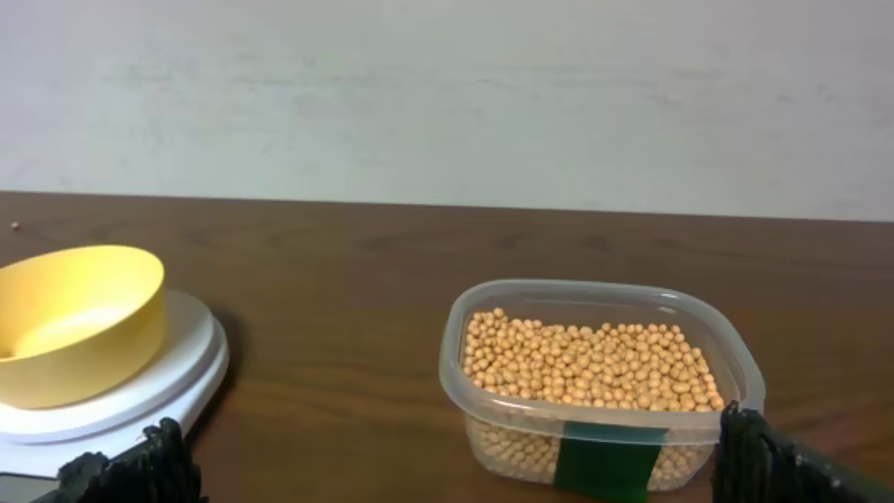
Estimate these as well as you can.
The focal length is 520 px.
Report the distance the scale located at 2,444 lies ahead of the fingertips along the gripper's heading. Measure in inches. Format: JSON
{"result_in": 5.9}
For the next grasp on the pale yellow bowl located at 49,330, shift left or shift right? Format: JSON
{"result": "left"}
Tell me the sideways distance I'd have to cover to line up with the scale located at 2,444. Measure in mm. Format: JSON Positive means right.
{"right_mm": -244}
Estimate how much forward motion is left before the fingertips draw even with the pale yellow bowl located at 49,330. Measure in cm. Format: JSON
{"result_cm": 22.1}
